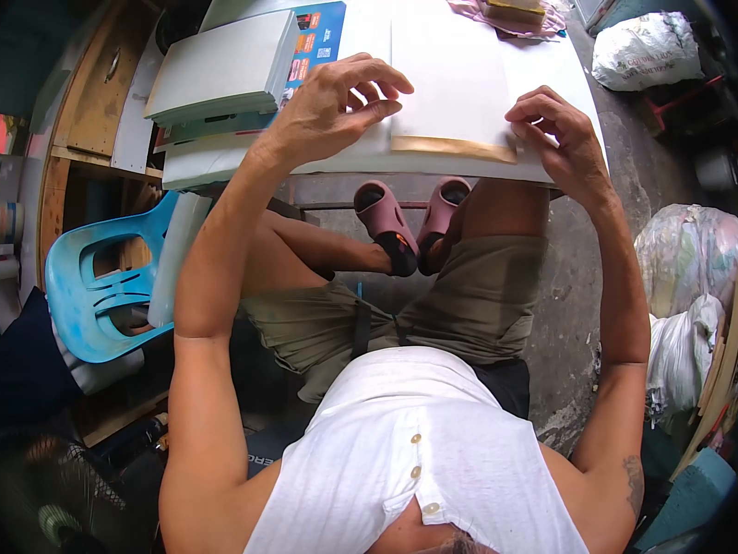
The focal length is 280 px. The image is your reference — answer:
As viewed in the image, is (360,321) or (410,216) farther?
(410,216)

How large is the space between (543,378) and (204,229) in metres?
1.343

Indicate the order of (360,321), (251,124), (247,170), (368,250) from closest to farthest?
(247,170) → (251,124) → (360,321) → (368,250)

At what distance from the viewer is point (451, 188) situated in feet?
2.237

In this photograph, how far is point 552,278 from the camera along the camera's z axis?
0.981 metres

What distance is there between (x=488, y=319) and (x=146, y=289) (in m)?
0.867

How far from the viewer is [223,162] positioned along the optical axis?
29.2 cm

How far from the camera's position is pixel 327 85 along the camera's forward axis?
0.181 m

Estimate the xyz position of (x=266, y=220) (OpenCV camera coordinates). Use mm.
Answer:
(-202, -112, 527)

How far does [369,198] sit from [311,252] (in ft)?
0.884

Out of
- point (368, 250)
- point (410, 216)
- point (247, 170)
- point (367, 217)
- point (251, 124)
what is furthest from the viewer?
point (410, 216)

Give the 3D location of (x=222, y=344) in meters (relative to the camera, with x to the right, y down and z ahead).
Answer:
(-0.171, 0.080, 0.295)

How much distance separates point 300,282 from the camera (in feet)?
1.685

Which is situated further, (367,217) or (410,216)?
(410,216)

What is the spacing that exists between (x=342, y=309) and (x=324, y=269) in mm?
93

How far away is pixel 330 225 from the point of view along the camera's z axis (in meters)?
1.054

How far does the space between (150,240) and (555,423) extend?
1843 millimetres

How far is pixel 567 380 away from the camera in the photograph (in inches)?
40.15

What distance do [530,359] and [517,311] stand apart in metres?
0.832

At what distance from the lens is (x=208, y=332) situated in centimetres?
26.7

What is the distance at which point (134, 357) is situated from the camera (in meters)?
0.679

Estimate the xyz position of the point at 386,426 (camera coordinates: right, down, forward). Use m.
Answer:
(0.019, 0.154, 0.263)
